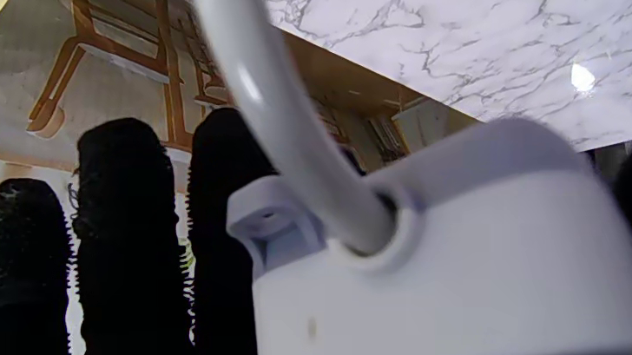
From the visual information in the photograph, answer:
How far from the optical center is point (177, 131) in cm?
62.2

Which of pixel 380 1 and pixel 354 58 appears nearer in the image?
pixel 380 1

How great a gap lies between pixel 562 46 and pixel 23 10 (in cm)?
62.7

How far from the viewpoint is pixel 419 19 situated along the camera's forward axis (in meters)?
0.506

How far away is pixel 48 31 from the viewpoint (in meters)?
0.549

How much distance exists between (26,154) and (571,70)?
24.98 inches

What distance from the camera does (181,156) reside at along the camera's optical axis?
60.8cm

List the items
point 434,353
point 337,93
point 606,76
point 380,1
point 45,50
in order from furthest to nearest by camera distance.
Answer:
point 337,93 > point 606,76 > point 45,50 > point 380,1 > point 434,353

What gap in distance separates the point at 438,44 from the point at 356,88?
19.60 inches

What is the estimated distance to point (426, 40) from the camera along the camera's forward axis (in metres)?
0.541

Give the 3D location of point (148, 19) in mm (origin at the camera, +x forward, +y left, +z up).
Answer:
(675, 248, 233)

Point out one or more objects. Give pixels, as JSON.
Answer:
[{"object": "strip", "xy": [459, 297]}]

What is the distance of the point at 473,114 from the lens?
72.8cm

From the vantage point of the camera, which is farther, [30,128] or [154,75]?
[154,75]

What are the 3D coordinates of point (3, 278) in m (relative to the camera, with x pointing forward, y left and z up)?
(0.090, 0.064, -0.021)

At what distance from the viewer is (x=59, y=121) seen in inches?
20.24

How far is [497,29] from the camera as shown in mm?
521

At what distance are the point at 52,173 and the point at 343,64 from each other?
2.123ft
